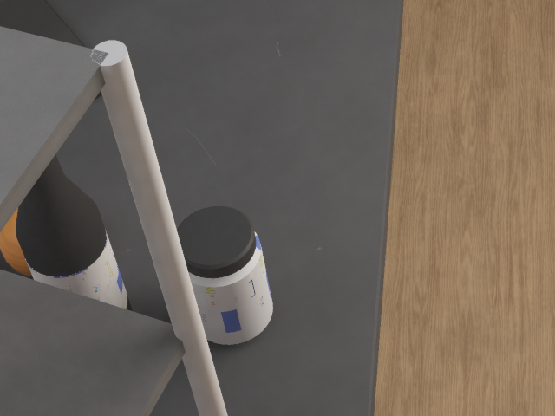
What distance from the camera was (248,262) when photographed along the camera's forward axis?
3.301 feet

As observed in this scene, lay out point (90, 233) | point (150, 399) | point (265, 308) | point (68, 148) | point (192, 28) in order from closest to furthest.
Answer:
point (150, 399)
point (90, 233)
point (265, 308)
point (68, 148)
point (192, 28)

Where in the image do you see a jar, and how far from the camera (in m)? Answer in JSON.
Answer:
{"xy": [226, 274], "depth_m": 0.999}

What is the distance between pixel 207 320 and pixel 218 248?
0.068 m

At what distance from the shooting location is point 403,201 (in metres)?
2.147

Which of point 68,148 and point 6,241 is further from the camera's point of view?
point 68,148

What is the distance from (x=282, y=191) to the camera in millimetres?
1160

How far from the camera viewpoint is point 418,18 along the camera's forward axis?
94.59 inches

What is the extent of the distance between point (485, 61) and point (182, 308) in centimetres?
162.5

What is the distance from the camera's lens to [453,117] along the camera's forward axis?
2.246m

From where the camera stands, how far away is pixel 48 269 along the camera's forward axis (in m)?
0.977

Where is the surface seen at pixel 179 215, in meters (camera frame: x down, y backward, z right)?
(0.006, -1.156, -0.080)

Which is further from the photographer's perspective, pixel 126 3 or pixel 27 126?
pixel 126 3

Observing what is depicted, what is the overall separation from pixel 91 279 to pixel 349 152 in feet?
0.930

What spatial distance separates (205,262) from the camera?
3.263ft

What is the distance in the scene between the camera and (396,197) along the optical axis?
215.4 cm

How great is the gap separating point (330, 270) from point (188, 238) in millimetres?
142

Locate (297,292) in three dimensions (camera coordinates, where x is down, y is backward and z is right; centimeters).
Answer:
(6.6, -109.2, 1.6)
